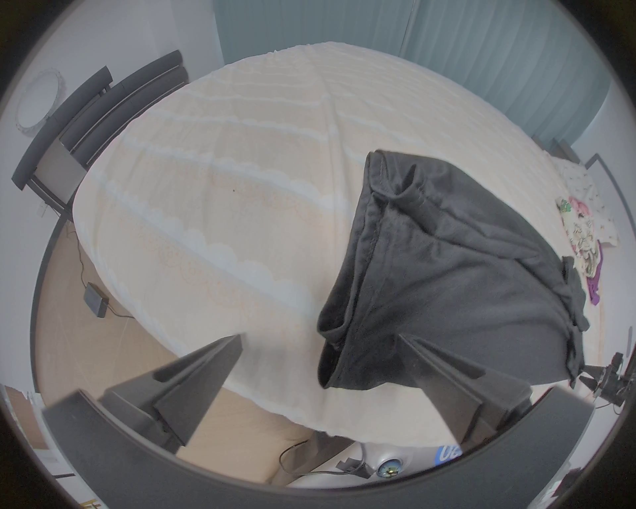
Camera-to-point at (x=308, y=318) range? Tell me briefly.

The depth is 0.102 m.

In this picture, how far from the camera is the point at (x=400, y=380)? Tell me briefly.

About 0.089 m from the camera.

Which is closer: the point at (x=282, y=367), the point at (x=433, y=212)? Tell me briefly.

The point at (x=282, y=367) is in front.

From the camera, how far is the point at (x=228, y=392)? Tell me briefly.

Depth: 0.090 m.

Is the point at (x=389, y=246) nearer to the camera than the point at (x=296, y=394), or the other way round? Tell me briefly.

The point at (x=296, y=394) is closer.

